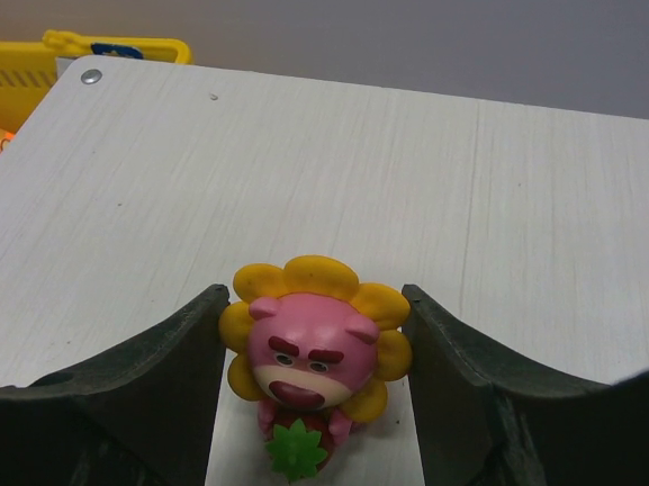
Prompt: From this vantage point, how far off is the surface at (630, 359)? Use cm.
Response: About 15.7 centimetres.

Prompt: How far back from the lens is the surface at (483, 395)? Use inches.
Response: About 2.6 inches.

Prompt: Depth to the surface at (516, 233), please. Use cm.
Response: About 18.6 centimetres.

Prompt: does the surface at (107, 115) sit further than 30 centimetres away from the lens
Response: No.

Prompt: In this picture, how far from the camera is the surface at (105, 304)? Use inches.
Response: About 7.2 inches.

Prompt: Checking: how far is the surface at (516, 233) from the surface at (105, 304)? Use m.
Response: About 0.175 metres.

